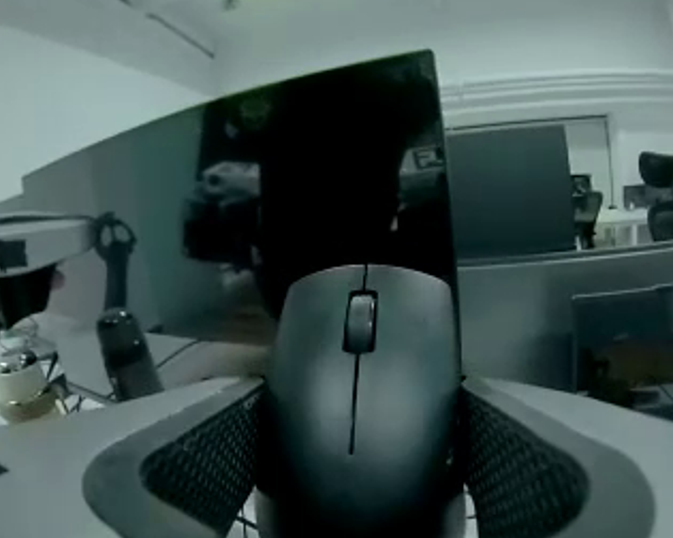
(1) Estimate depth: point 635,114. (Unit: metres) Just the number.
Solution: 2.5
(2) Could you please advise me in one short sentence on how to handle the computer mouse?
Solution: Grip it gently by its sides and avoid pressing the buttons or the scroll wheel.
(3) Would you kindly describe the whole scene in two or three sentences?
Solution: A dark computer mouse with a scroll wheel is in the foreground, between two gripper fingers with textured pads. Behind it is a dark, glossy screen with reflections on it. The surroundings look like an office, with pale walls, partitions and a dark chair in the background on the right.
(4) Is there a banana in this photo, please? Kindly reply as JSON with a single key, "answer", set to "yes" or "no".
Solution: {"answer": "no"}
